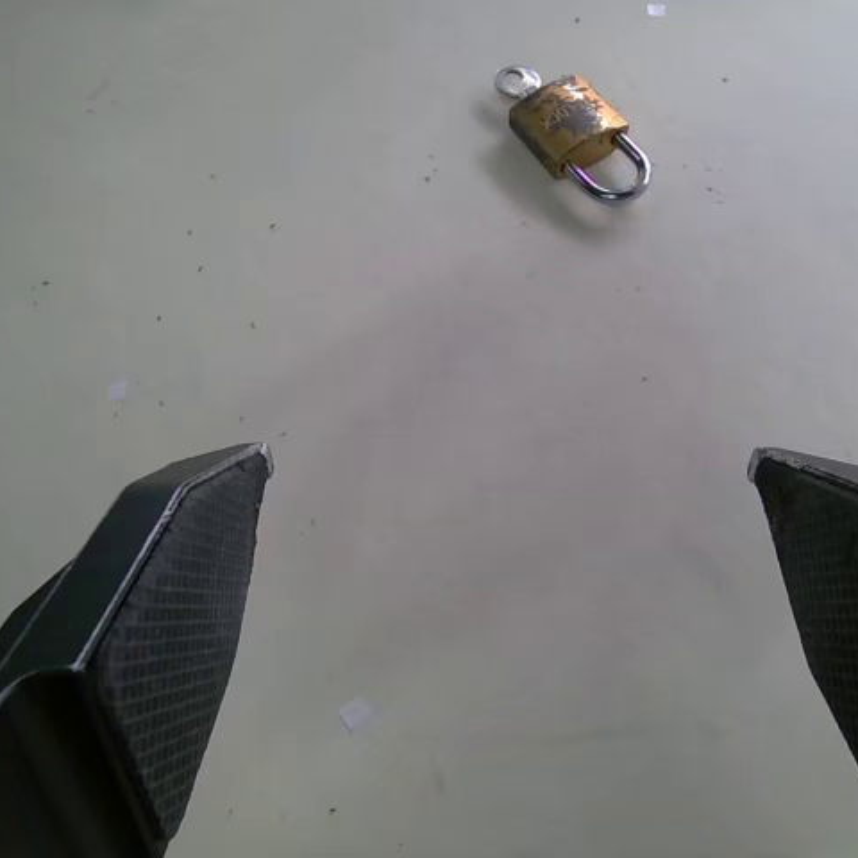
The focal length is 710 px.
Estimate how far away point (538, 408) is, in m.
0.16
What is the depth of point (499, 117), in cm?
20.4
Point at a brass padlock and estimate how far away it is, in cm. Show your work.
Location: (569, 126)
Endpoints: (539, 162), (603, 99)
Size in pixels = √((603 − 539)² + (162 − 99)²) = 90 px
Actual size ≈ 2.5 cm
Depth = focal length × actual size / size in pixels = 710 × 2.5 / 90 = 19.7 cm
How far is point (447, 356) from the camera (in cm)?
16.9
